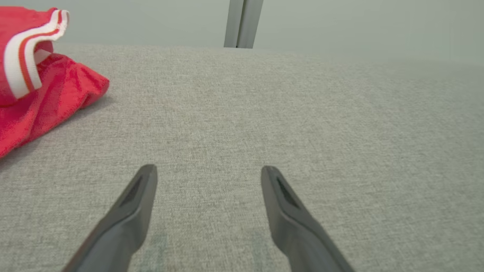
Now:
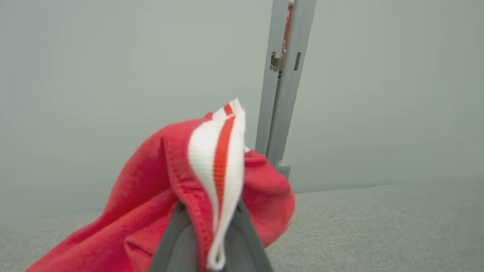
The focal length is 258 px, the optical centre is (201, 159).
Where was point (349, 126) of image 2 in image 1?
[312, 18]
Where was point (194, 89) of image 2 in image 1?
out of view
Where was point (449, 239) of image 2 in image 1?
[373, 65]
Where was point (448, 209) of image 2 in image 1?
[380, 56]
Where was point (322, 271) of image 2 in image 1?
[255, 65]
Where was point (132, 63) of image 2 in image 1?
out of view
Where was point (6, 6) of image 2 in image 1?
out of view
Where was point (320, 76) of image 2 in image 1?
out of view
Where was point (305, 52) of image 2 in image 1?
out of view
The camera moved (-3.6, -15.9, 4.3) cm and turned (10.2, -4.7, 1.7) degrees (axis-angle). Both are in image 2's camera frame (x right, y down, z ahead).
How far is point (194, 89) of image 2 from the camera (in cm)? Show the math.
In image 1: out of view, so can't triangulate
Depth ≈ 51.4 cm
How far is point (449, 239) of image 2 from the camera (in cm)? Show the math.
In image 1: (373, 65)
Lens distortion: too large to triangulate
Depth ≈ 27.8 cm
